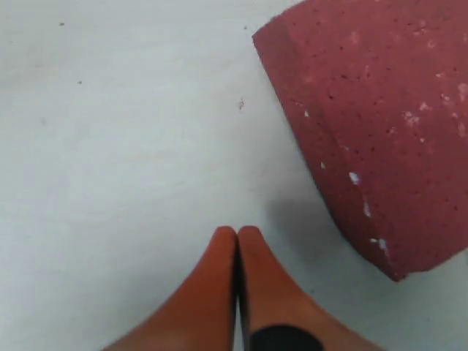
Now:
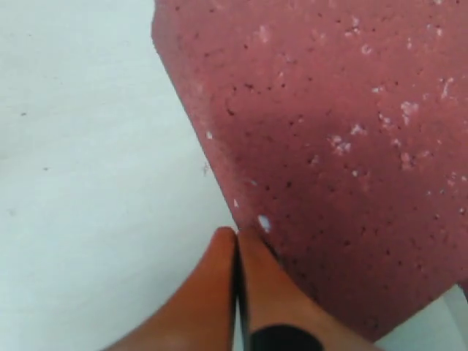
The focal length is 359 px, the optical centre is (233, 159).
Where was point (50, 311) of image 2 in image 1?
[78, 224]
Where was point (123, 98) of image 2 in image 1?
[164, 18]
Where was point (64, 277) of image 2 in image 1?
[94, 193]
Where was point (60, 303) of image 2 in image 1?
[88, 218]
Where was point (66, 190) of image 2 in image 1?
[101, 107]
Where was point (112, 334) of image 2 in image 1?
[138, 254]
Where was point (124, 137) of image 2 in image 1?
[162, 60]
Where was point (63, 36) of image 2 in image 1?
out of view
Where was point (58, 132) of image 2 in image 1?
[96, 46]
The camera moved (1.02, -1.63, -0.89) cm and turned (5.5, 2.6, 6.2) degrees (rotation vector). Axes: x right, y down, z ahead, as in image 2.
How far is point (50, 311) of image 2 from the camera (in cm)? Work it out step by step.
Match in image 1: (78, 224)
Lens distortion: small
With the camera's turn undone = (78, 224) rotated by (-5.5, -2.6, -6.2) degrees = (64, 280)
Parallax in y = 280 - 311 = -31 px
Pixels from centre = 280 - 159 = 121 px
Depth = (focal length * move down - pixels from centre * move ahead) / parallax = (359 * (-1.63) - 121 * (-0.89)) / (-31) = (-585.17 - (-107.69)) / (-31) = -477.48 / (-31) = 15.4 cm
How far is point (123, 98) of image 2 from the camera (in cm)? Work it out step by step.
Match in image 1: (164, 18)
Lens distortion: small
With the camera's turn undone = (164, 18) rotated by (-5.5, -2.6, -6.2) degrees = (137, 64)
Parallax in y = 64 - 98 = -34 px
Pixels from centre = 64 - 159 = -95 px
Depth = (focal length * move down - pixels from centre * move ahead) / parallax = (359 * (-1.63) - (-95) * (-0.89)) / (-34) = (-585.17 - 84.55) / (-34) = -669.72 / (-34) = 19.7 cm
